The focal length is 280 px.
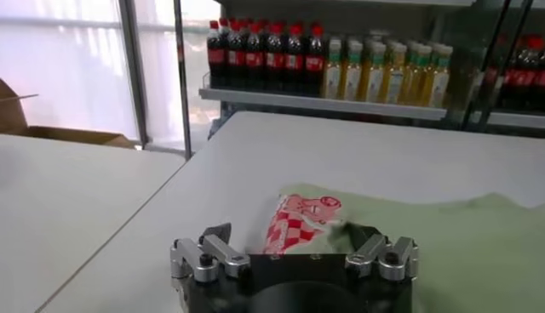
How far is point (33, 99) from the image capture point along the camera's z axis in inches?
79.07

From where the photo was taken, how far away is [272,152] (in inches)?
16.29

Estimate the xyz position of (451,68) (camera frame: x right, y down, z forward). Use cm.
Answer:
(61.0, -31.5, 94.8)

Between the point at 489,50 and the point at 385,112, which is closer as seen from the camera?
the point at 489,50

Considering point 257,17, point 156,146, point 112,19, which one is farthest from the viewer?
point 156,146

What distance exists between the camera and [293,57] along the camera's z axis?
3.207 ft

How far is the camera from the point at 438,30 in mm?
1175

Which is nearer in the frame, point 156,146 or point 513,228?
point 513,228

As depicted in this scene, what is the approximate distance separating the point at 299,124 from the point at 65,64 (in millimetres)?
2043

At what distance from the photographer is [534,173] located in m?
0.396

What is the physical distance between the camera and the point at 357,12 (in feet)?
3.946

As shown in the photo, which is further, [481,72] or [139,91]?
[139,91]

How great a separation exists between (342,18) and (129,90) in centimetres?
141.3

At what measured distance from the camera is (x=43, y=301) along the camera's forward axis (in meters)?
0.187

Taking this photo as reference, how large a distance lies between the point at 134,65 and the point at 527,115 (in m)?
1.968

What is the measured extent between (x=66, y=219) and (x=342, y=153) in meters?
0.346

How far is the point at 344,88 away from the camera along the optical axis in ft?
3.275

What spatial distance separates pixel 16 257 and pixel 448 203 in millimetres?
411

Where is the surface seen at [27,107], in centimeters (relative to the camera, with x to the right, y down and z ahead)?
(-179.5, -39.1, 204.0)

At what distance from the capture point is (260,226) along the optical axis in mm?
268

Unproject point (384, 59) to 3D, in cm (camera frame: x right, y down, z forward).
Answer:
(39.1, -35.5, 97.6)

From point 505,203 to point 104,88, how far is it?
2184mm

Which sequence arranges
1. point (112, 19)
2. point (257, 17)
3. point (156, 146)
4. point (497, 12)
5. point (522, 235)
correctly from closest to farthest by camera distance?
point (522, 235) → point (497, 12) → point (257, 17) → point (112, 19) → point (156, 146)
